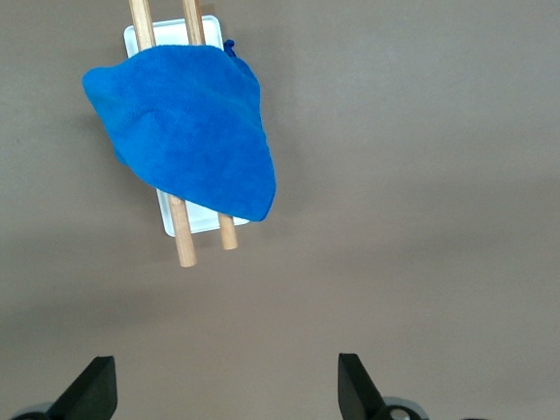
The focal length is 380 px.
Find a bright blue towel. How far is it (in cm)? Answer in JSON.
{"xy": [177, 108], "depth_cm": 29.6}
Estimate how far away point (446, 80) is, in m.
0.471
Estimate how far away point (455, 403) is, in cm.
56.4
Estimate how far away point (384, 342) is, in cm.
53.0
